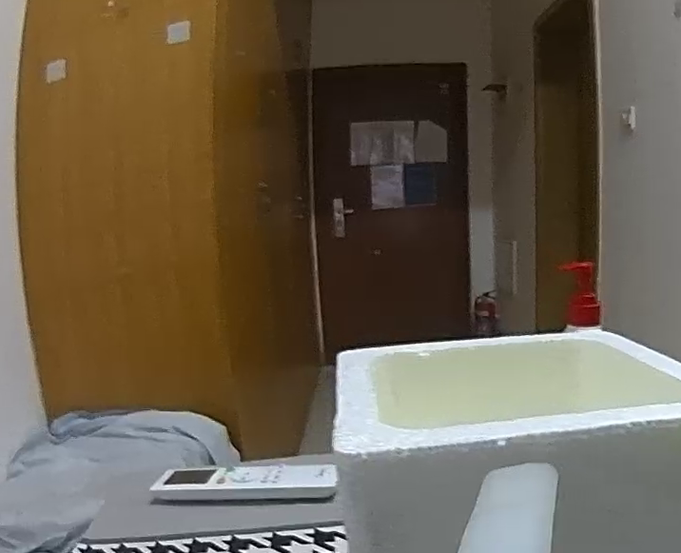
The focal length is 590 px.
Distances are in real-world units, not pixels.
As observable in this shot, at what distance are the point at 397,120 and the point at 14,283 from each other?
287.8 cm

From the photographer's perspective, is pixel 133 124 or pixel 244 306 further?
pixel 244 306

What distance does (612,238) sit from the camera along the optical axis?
1929 mm

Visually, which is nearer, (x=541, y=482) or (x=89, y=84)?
(x=541, y=482)

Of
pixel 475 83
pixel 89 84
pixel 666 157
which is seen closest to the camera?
pixel 89 84

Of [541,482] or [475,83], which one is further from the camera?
[475,83]

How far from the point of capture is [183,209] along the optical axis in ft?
4.66

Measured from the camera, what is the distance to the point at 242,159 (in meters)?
1.75

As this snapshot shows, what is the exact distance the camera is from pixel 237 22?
5.300ft

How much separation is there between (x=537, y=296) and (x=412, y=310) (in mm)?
1214

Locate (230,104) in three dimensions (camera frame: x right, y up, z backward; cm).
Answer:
(-32.5, 49.4, -160.2)

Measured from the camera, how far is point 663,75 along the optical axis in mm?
1506

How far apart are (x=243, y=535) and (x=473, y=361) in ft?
0.80

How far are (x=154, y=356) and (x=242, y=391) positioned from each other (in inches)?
10.50

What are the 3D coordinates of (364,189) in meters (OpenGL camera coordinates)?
(0.142, 0.573, -3.866)

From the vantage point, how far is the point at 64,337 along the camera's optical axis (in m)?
1.46

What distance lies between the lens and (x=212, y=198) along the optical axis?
141.6 cm

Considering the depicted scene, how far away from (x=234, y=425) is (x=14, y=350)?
64.1 centimetres

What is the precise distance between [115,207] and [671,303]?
5.082 ft

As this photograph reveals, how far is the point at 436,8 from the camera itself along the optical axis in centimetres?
373.6

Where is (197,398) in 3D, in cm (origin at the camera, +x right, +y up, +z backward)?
(-37.6, -29.3, -146.6)

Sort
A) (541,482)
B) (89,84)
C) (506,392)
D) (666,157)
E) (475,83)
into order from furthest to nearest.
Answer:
1. (475,83)
2. (666,157)
3. (89,84)
4. (506,392)
5. (541,482)

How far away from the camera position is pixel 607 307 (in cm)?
199.7
